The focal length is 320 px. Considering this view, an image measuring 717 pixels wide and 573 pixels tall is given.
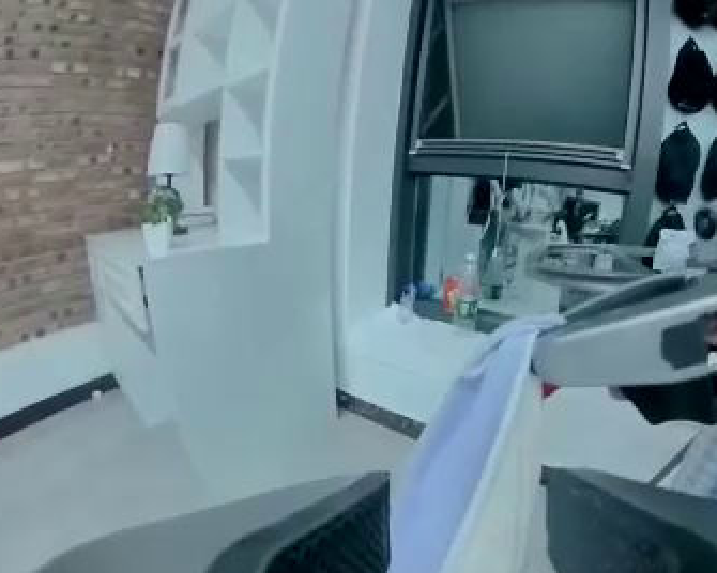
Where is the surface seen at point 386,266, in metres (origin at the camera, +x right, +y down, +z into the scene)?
(0.114, -0.087, 1.382)

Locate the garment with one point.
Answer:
(459, 554)

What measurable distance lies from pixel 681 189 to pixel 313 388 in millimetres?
1444

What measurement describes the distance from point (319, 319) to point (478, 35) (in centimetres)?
133.6

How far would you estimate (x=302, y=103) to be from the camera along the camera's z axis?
0.93 m

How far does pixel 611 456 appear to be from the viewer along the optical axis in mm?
681

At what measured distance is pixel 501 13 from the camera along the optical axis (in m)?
1.04

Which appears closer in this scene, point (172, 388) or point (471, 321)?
point (172, 388)

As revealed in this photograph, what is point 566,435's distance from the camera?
787 millimetres

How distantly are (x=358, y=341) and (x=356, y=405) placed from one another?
288 mm

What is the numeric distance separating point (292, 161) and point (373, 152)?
358mm

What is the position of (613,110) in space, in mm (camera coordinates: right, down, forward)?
(886, -700, 878)

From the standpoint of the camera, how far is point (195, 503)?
3.049ft

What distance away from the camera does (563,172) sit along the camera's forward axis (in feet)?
2.93

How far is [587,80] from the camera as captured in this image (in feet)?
2.98

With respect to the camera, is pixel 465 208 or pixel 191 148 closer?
pixel 465 208

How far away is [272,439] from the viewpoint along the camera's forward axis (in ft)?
3.47
